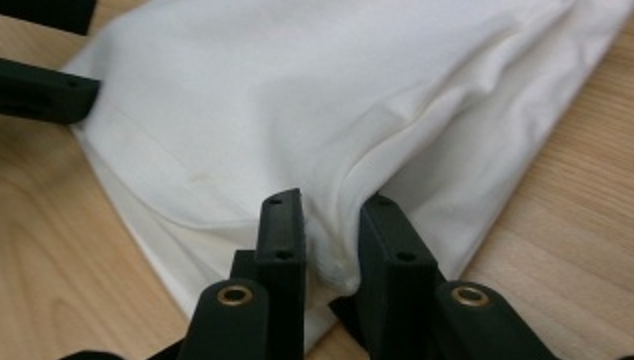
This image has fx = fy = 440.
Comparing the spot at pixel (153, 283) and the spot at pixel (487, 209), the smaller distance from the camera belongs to the spot at pixel (487, 209).
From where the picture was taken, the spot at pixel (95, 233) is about 0.161 m away.
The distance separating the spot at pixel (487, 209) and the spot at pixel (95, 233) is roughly 0.138 m.
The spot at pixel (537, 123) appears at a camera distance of 0.129 m.
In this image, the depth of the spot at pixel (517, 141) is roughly 0.125 m.
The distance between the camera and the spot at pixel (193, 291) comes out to 0.128 m.
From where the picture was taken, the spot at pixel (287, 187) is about 0.125 m away.
